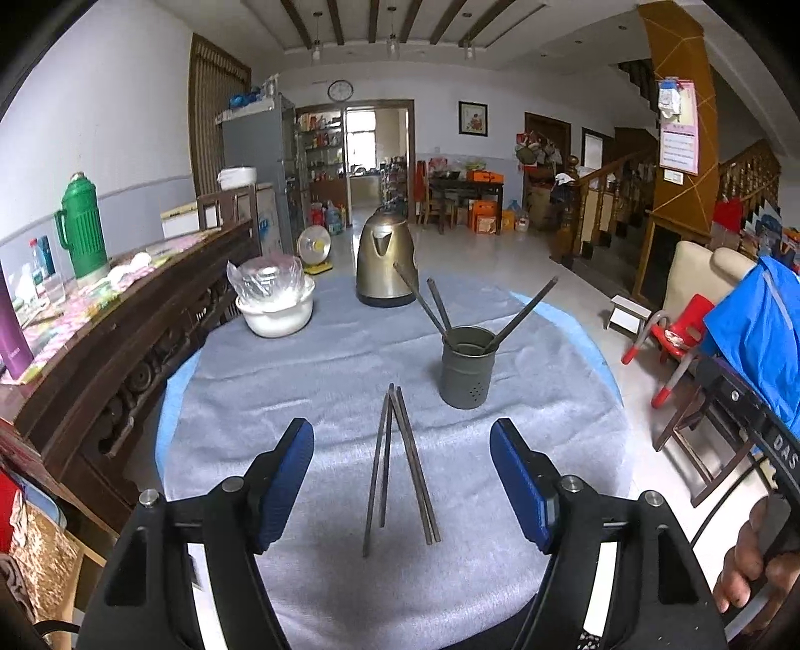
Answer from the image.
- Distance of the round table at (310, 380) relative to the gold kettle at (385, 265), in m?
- 0.327 m
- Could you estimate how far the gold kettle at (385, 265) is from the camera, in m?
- 0.696 m
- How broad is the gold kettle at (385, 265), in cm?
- 13.8 cm
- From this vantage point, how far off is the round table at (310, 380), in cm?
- 51.6 cm
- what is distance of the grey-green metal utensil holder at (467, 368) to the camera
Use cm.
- 41.2 cm
